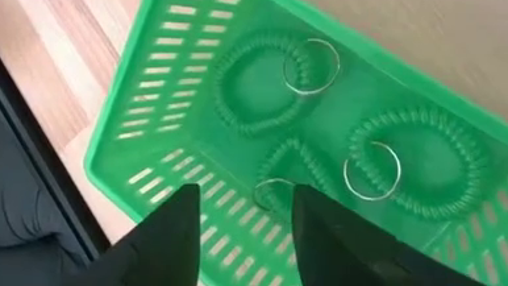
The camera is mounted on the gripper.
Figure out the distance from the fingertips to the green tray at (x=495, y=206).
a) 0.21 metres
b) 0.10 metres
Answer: b
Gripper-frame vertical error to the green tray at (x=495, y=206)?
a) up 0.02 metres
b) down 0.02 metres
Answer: b
